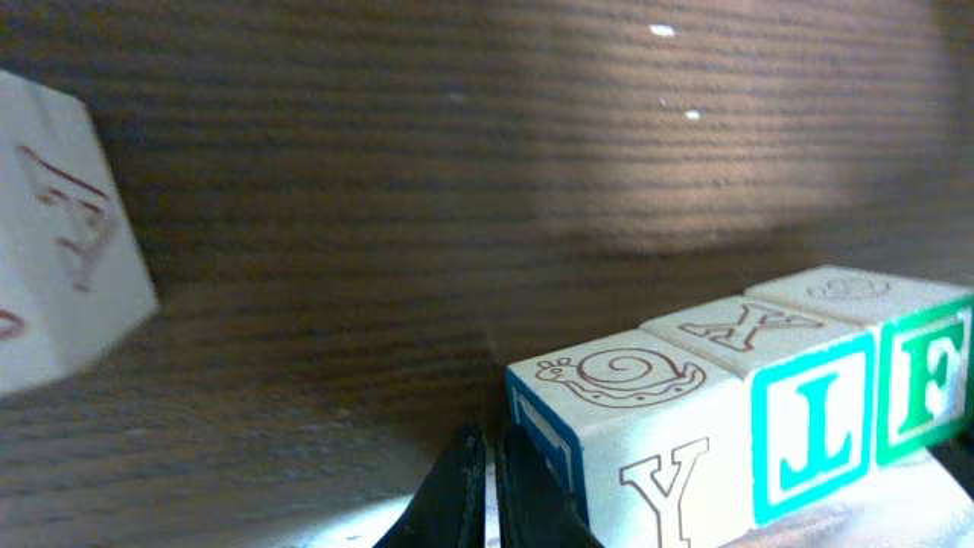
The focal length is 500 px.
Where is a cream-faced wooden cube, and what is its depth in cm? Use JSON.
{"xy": [630, 411], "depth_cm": 7.3}
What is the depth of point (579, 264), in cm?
9.9
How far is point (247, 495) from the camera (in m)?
0.085
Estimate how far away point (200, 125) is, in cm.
7.3
